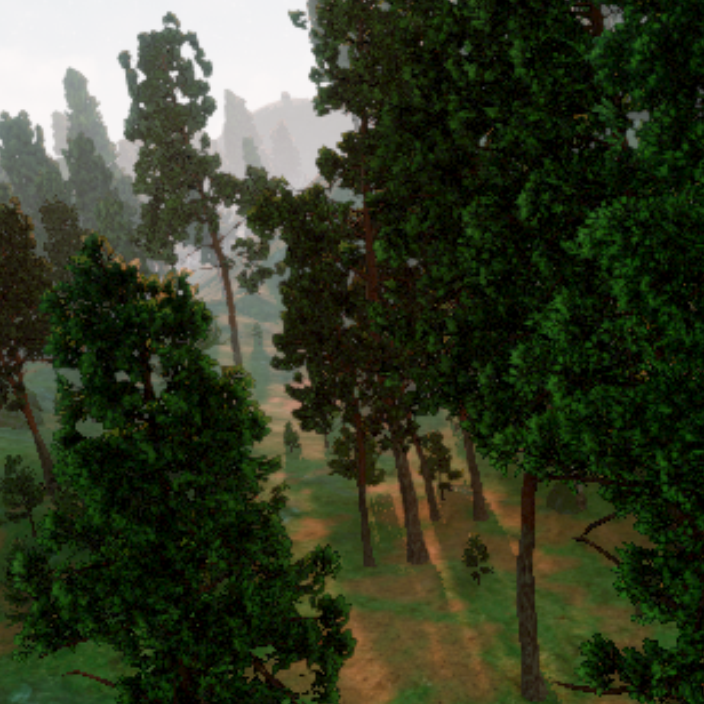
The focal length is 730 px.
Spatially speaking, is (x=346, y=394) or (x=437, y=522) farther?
(x=437, y=522)

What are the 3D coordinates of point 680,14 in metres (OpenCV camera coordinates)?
(5.96, -6.15, 13.79)

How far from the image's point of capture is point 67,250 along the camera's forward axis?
74.8 meters

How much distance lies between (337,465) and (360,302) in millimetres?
19048

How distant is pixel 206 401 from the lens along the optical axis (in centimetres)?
1731

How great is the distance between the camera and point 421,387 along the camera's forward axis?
3104 centimetres

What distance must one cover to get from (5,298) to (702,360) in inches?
2105

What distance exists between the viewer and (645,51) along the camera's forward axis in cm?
1299

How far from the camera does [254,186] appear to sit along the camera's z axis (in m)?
73.8

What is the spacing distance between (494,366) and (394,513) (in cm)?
4078

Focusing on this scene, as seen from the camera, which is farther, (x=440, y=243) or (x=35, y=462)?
(x=35, y=462)

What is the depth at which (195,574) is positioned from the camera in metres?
17.3

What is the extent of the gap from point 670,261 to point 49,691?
119ft

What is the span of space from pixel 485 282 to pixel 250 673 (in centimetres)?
2702

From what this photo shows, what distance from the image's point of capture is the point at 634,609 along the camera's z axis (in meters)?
44.9

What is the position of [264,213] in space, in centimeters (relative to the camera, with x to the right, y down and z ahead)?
(-568, -879, 4659)

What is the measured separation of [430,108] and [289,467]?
4752 centimetres

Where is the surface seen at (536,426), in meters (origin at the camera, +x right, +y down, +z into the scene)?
(4.29, 1.76, 17.37)

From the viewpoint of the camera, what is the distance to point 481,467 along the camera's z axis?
66500mm

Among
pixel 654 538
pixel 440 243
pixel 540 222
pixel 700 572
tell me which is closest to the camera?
pixel 700 572

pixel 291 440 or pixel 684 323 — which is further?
pixel 291 440

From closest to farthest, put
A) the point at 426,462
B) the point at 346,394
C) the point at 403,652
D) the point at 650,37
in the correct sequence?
the point at 650,37 → the point at 403,652 → the point at 346,394 → the point at 426,462

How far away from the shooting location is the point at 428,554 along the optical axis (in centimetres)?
5339
